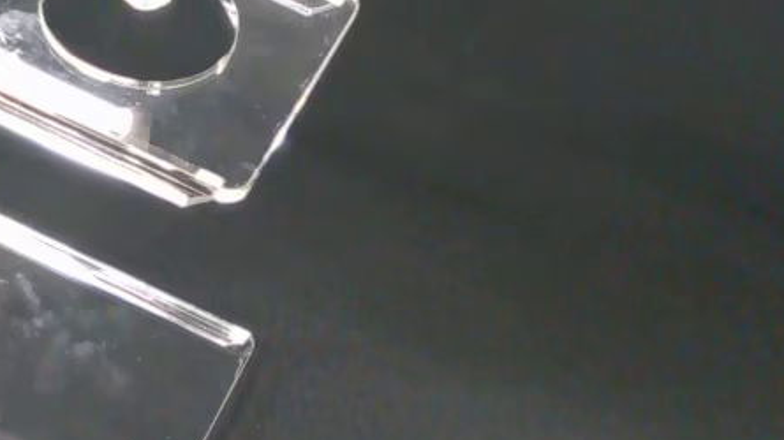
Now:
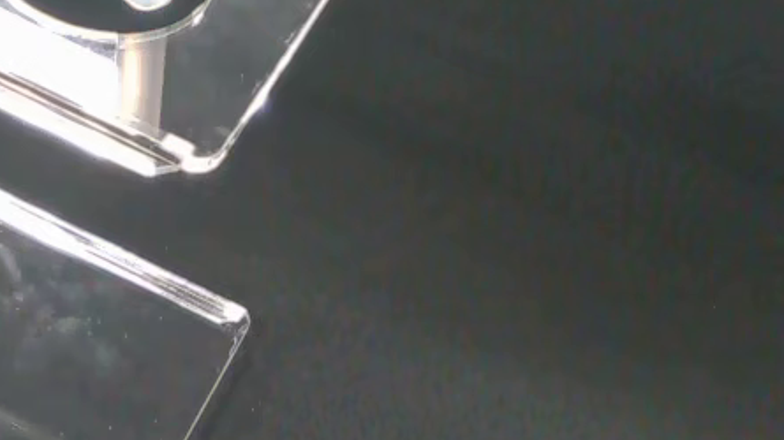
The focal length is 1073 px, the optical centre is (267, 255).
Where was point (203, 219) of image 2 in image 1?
[208, 248]
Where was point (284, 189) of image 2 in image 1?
[283, 220]
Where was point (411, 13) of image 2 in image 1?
[399, 54]
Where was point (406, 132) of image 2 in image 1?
[396, 166]
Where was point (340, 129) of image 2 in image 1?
[335, 163]
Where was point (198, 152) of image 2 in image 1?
[228, 184]
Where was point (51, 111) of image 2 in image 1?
[91, 148]
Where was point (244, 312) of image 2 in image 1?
[248, 336]
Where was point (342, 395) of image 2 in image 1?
[342, 413]
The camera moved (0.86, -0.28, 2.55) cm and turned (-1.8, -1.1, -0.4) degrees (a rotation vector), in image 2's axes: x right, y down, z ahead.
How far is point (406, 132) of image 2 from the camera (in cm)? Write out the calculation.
In image 1: (396, 166)
Lens distortion: small
Corrected for the turn = (396, 166) rotated by (1.8, 1.1, 0.4) degrees = (418, 133)
Shift in x = 418 - 406 = 12 px
Pixels from centre = 418 - 267 = 151 px
Depth = (focal length · move right - pixels from centre · move ahead) / shift = (1073 · 0.86 - 151 · 2.55) / 12 = (922.78 - 385.05) / 12 = 537.73 / 12 = 44.8 cm
